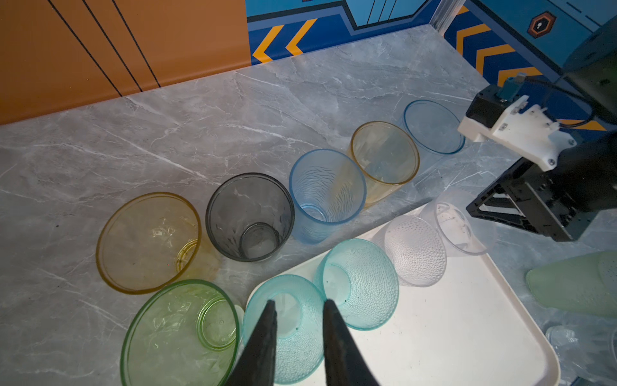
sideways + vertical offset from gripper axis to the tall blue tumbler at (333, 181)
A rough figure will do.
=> Right by 2 in, down by 1 in.
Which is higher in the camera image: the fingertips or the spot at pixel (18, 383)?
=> The fingertips.
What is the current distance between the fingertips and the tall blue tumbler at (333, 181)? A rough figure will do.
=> About 7 in.
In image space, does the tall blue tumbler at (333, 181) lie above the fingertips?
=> Yes.
